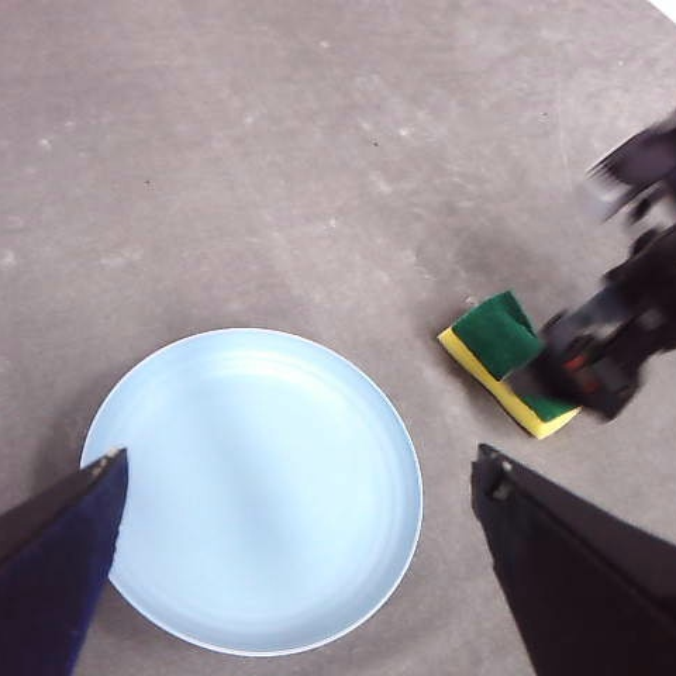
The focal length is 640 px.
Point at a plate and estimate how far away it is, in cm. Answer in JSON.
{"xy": [272, 517], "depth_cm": 38.6}
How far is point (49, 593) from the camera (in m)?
0.097
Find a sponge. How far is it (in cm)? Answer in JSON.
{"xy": [492, 341], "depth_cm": 47.1}
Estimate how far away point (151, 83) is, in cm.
61.5
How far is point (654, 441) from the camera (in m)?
0.490
